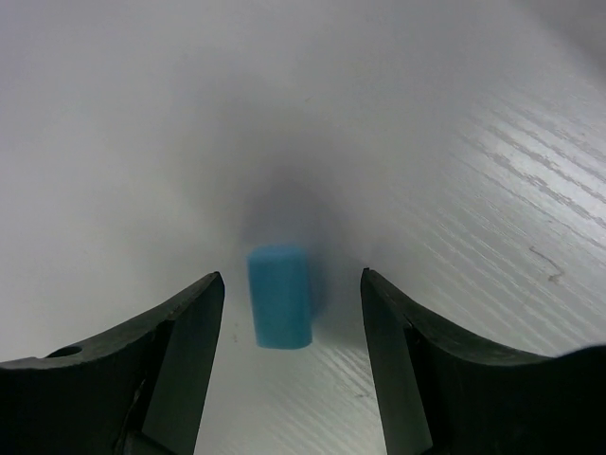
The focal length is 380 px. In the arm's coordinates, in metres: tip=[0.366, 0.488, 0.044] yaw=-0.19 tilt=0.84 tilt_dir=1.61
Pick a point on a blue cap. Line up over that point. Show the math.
Blue cap: pixel (278, 274)
Spot straight below the gripper: (293, 277)
Offset right in the image ≈ -0.005 m
Offset up in the image ≈ 0.001 m
Image right, in the arm's axes = (cos(yaw), sin(yaw)) = (cos(-0.19), sin(-0.19)) = (0.982, -0.189)
Image up, in the arm's axes = (-sin(yaw), cos(yaw)) = (0.189, 0.982)
Move = offset right × image right + offset up × image up = -0.005 × (0.982, -0.189) + 0.001 × (0.189, 0.982) = (-0.005, 0.002) m
Target = tip + move = (0.366, 0.488) + (-0.005, 0.002) = (0.361, 0.490) m
Distance to move = √((-0.005)² + 0.002²) = 0.005 m
Lined up to begin with (within 0.02 m)? 0.005 < 0.02, so yes
